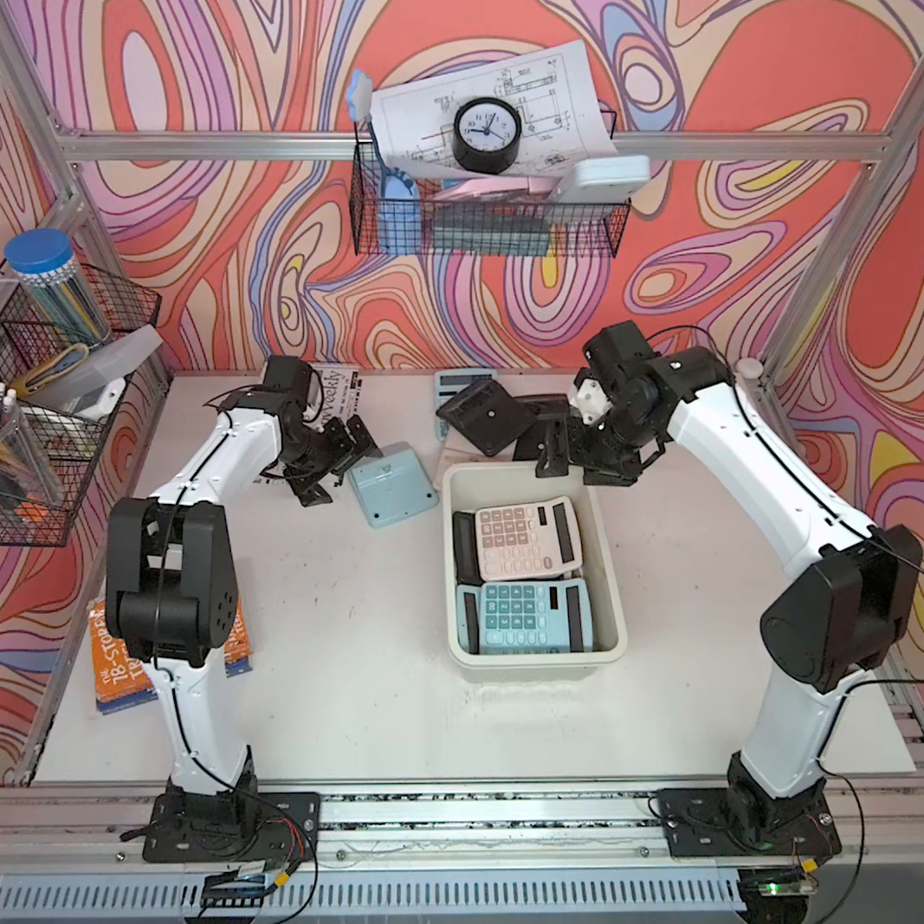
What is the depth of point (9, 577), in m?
0.84
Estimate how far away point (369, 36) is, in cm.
83.2
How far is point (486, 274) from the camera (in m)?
1.10
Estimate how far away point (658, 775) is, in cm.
79.8
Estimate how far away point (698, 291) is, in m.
1.13
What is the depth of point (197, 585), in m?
0.52
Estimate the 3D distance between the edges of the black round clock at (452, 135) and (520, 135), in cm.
8.6
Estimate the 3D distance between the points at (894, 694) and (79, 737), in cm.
109.8
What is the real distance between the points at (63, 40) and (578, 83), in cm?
66.6
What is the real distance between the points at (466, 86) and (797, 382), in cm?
80.5
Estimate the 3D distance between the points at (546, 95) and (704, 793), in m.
0.91
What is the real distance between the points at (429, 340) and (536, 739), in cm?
71.1
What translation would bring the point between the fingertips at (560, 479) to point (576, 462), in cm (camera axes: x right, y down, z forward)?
-0.3, -2.8, -10.6
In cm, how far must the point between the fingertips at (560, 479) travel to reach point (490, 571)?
17.1
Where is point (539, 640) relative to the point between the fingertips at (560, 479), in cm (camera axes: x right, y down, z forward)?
-3.1, 20.9, -1.4
